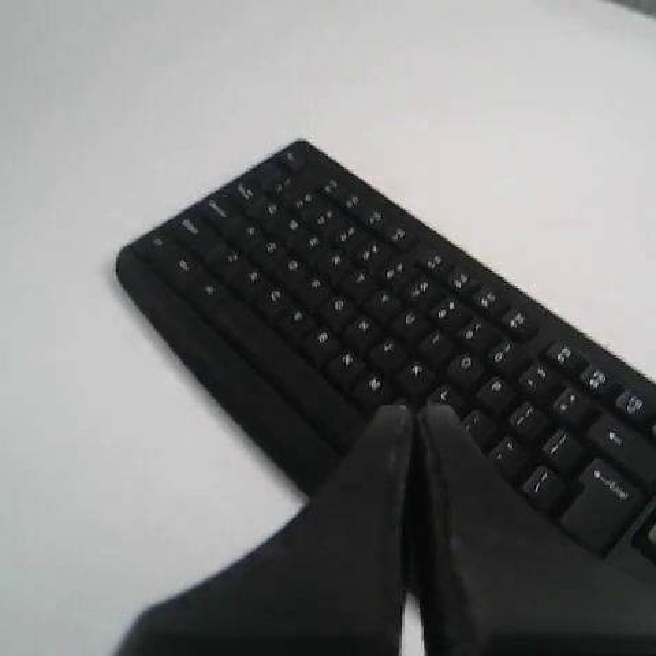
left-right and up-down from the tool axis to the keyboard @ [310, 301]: 1.9 inches to the left / 1.8 inches down
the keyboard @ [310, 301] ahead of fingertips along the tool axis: 8.8 inches
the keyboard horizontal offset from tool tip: 1.9 inches to the left
